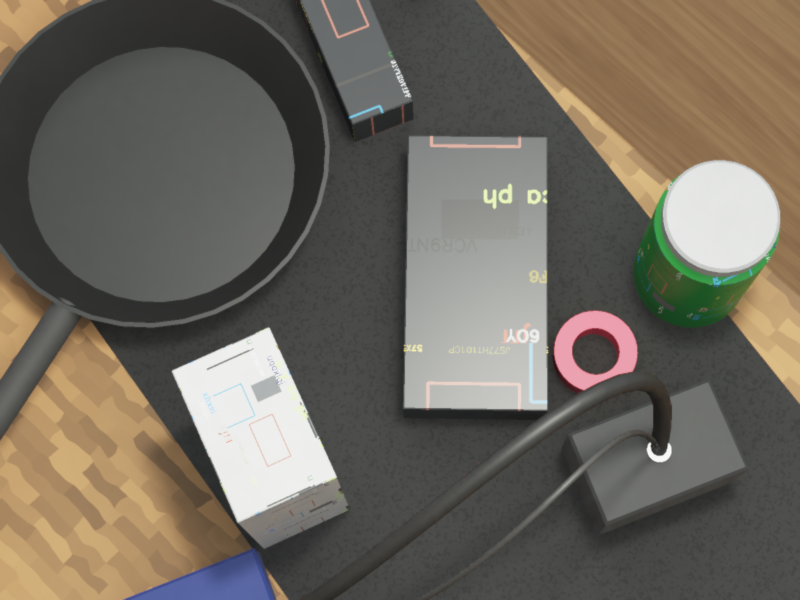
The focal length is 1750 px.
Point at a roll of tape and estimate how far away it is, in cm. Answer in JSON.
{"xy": [586, 327], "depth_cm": 117.1}
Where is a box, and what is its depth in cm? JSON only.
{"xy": [476, 278], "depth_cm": 116.2}
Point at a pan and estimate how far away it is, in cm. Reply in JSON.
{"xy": [152, 168], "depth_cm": 122.0}
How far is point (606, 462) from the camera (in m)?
1.104
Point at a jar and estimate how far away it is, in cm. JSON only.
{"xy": [706, 243], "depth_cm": 105.2}
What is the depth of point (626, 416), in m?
1.111
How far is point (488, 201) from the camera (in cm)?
117.4
